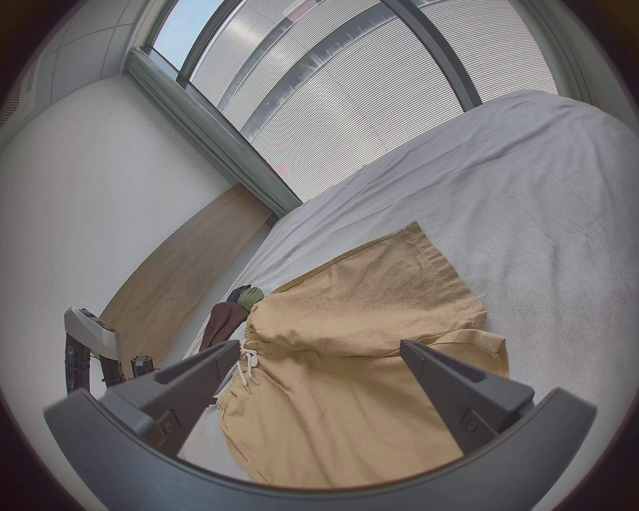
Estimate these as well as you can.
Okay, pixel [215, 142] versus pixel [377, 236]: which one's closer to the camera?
pixel [377, 236]

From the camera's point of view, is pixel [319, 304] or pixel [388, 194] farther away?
pixel [388, 194]

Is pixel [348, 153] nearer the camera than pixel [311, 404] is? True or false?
false

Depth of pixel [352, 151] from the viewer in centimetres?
approx. 103.1 cm

